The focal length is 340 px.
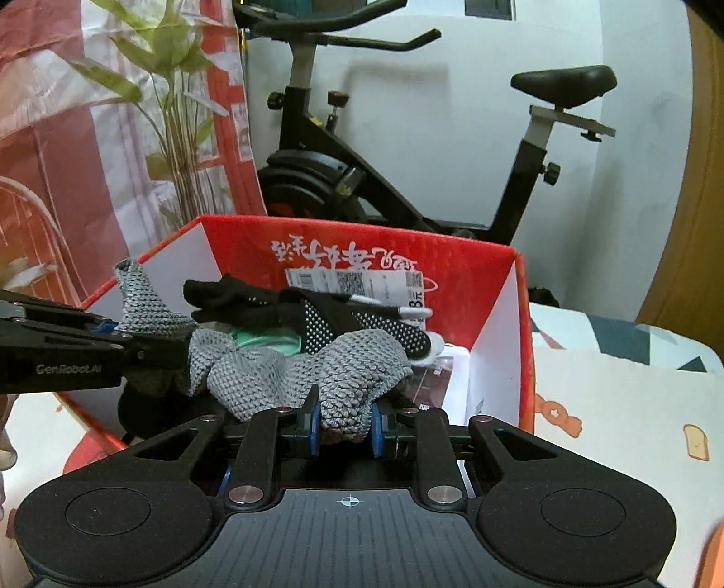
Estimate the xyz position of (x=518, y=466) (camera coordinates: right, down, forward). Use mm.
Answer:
(40, 36, 66)

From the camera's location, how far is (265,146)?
0.93 meters

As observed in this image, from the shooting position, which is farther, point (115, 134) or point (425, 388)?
point (115, 134)

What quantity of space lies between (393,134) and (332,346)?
38.28 inches

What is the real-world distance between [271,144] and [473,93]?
2.048 ft

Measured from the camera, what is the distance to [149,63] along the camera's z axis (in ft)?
1.28

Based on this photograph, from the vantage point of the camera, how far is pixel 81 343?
0.11 meters

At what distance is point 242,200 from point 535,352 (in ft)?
2.24

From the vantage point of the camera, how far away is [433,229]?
637mm

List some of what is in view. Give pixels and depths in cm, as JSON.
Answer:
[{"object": "plant", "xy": [172, 113], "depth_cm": 48.6}, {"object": "gloves", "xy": [326, 316], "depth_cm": 22.5}, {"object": "red box", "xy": [452, 267], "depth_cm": 24.3}]

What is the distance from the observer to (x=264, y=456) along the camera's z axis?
7.4cm

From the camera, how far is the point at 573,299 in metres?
0.89

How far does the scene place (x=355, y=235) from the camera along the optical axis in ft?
0.86

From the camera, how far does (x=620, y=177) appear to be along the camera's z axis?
55.6cm

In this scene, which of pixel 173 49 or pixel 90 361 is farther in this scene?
pixel 173 49

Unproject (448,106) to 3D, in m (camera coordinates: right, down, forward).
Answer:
(0.292, -0.603, 0.809)

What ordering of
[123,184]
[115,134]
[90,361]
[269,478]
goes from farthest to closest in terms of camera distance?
[123,184], [115,134], [90,361], [269,478]

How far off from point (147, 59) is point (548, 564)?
716 millimetres
